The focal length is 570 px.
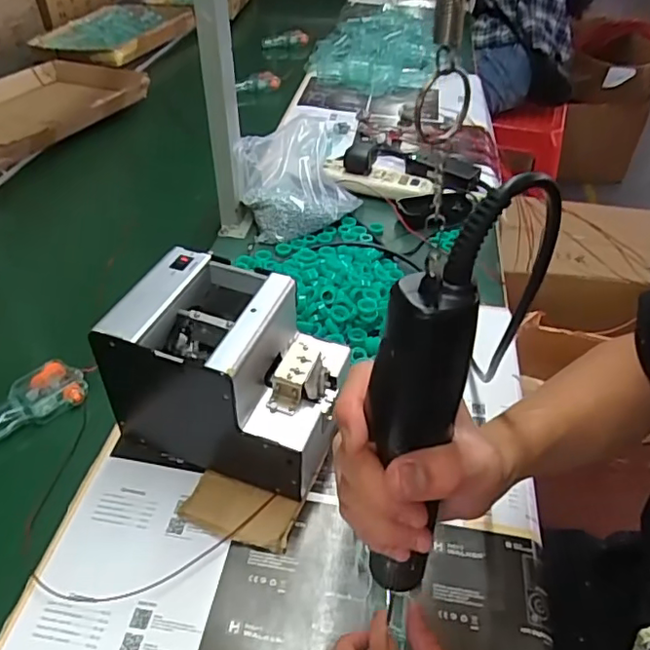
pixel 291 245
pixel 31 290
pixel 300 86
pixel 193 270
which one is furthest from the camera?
pixel 300 86

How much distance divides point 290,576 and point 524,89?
62.26 inches

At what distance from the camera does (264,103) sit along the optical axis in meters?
1.25

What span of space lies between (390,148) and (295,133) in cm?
27.5

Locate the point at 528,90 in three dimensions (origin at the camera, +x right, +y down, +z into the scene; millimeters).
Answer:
(602, -695, 1653)

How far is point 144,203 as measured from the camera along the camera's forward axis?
1105 millimetres

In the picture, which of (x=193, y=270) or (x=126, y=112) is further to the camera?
(x=126, y=112)

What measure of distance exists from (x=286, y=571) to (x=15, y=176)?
81.2cm

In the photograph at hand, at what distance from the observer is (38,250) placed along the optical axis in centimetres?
100.5

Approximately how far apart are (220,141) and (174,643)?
0.57 m

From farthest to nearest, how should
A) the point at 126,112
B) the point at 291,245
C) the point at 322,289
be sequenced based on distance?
the point at 126,112
the point at 291,245
the point at 322,289

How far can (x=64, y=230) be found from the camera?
3.356ft

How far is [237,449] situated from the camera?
0.52 m

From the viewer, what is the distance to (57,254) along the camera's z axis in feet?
3.38

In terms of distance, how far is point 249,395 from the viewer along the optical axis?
1.603ft

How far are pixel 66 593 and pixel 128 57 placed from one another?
1.33 meters

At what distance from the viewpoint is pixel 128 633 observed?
42.8cm

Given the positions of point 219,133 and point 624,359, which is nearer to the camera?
point 624,359

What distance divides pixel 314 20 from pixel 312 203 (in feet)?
5.57

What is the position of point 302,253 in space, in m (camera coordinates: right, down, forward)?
(-0.029, -0.093, 0.739)

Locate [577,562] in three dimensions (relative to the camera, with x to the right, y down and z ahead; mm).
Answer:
(259, 243, 590)

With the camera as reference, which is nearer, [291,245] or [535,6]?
[291,245]

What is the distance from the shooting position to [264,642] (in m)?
0.43
